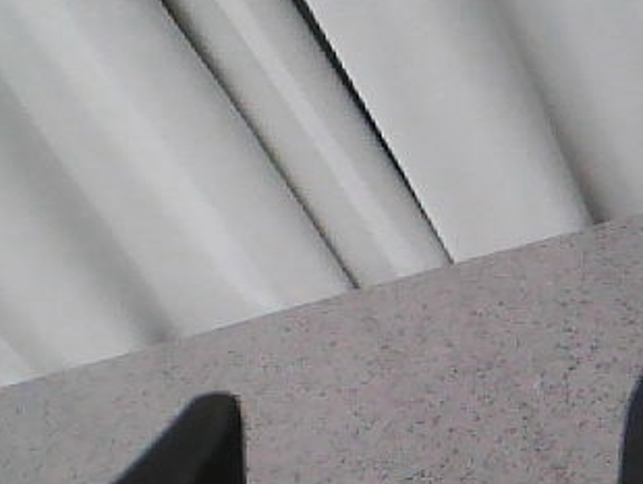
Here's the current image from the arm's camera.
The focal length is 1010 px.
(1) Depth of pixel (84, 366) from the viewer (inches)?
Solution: ~31.6 inches
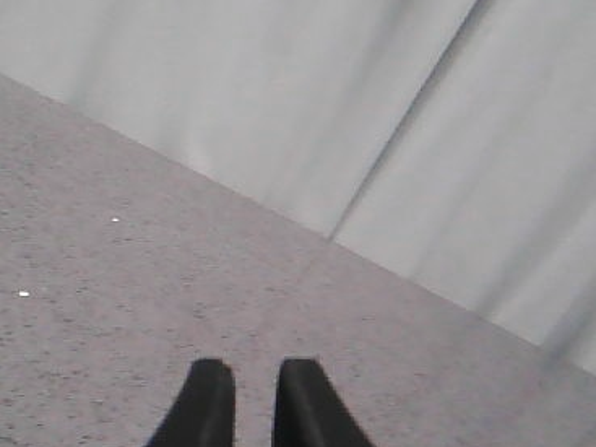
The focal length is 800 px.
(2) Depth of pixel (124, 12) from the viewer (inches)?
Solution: ~24.5 inches
